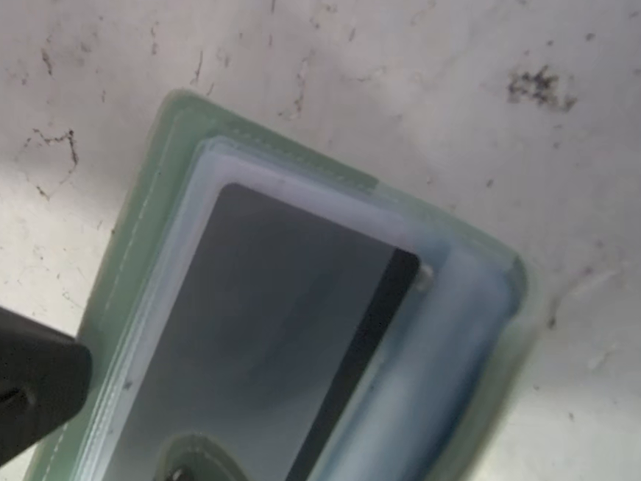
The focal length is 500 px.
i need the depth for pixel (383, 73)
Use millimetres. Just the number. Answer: 135
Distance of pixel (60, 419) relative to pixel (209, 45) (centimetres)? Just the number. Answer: 10
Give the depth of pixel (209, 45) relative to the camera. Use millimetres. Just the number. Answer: 137
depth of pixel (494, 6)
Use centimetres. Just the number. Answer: 13
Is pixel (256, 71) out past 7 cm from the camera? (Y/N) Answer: Y
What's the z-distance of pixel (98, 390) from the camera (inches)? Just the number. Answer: 4
